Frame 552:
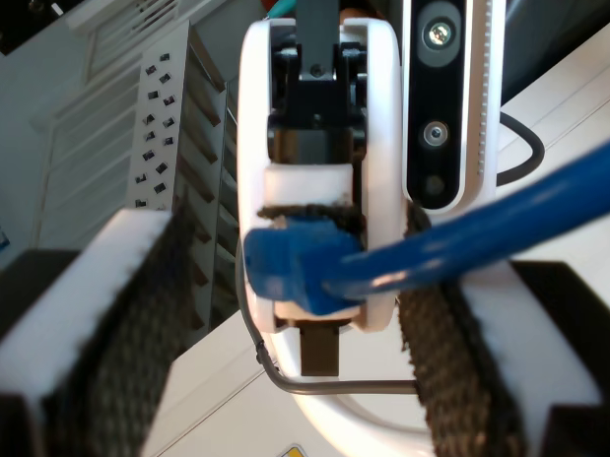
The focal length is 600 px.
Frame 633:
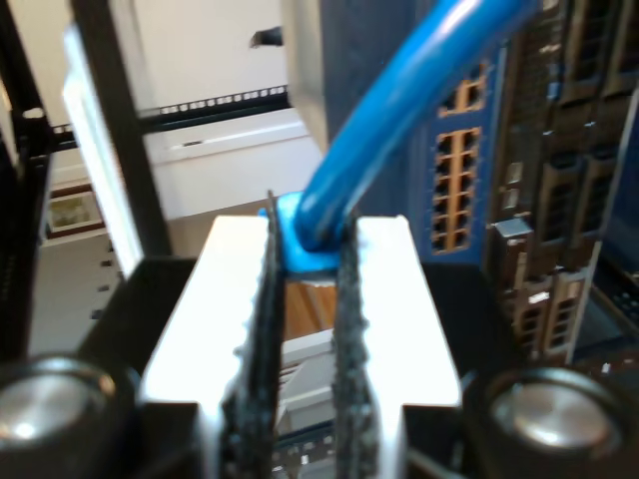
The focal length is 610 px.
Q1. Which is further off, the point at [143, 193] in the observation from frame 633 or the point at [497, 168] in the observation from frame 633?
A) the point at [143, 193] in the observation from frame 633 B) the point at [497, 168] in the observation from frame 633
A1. B) the point at [497, 168] in the observation from frame 633

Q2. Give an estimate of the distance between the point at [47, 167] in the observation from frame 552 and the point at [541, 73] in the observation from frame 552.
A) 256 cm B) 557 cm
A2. A) 256 cm

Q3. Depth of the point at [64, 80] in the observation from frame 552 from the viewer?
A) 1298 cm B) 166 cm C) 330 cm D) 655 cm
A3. C) 330 cm

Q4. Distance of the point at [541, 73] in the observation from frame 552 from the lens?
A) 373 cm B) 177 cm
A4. B) 177 cm

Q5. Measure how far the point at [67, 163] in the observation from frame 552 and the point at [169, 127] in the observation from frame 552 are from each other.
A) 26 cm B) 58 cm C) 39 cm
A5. B) 58 cm

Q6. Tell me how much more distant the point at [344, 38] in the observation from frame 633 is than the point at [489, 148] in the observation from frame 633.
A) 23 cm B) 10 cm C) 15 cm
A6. B) 10 cm

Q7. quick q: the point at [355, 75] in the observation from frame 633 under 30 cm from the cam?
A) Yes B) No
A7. B) No

